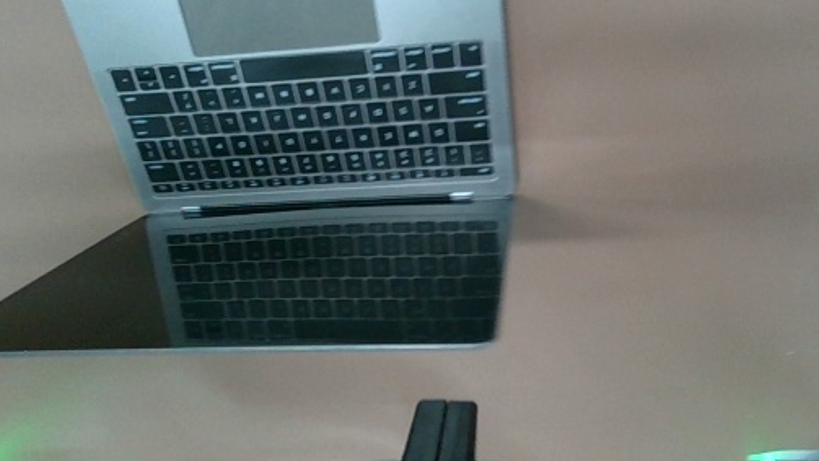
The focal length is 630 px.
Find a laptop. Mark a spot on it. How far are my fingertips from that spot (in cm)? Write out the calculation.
Where the fingertips would meet: at (449, 439), depth ≈ 16.4 cm
Laptop: at (297, 64), depth ≈ 44.4 cm
Ahead = object depth − fingertip depth = 44.4 − 16.4 = 28.0 cm
Right of the fingertips ≈ -12.6 cm
Down from the fingertips ≈ -16.2 cm
Total distance = √(ahead² + right² + down²) = √(28.0² + (-12.6)² + (-16.2)²) = 34.7 cm
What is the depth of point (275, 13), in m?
0.429
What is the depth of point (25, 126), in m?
0.488
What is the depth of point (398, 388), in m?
0.589
